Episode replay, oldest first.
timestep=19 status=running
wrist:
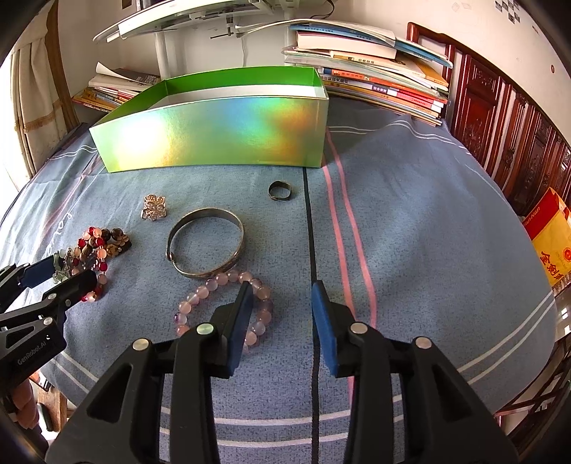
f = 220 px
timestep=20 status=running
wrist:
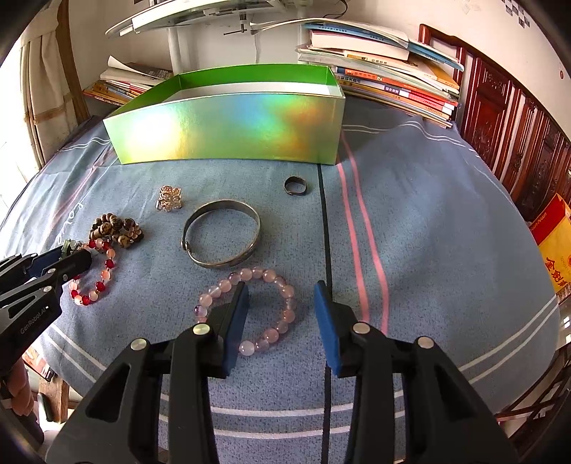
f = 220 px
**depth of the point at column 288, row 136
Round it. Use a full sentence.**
The point at column 288, row 136 sits 0.19 m from the camera.

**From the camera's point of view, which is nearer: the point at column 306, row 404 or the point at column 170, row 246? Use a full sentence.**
In the depth comparison of the point at column 306, row 404 and the point at column 170, row 246, the closer one is the point at column 306, row 404.

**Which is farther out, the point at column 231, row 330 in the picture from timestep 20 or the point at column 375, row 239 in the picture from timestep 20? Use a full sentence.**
Of the point at column 231, row 330 in the picture from timestep 20 and the point at column 375, row 239 in the picture from timestep 20, the one farther from the camera is the point at column 375, row 239 in the picture from timestep 20.

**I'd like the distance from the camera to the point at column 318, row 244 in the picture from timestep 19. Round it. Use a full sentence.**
The point at column 318, row 244 in the picture from timestep 19 has a depth from the camera of 0.15 m.

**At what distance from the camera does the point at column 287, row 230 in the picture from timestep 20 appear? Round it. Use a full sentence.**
Looking through the camera, the point at column 287, row 230 in the picture from timestep 20 is about 0.16 m away.

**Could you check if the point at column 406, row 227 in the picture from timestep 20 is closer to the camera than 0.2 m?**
yes

